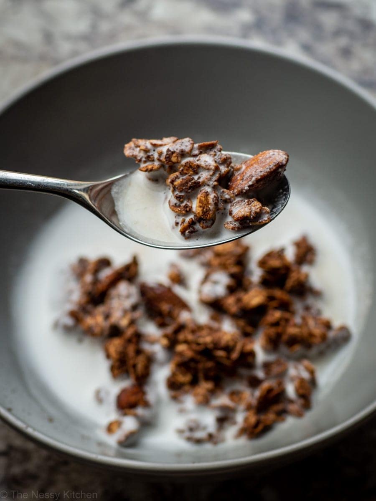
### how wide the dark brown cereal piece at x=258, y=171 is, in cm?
1.0 cm.

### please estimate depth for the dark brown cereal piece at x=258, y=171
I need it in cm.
24.2 cm.

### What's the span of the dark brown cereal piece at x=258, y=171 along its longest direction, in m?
0.021 m.

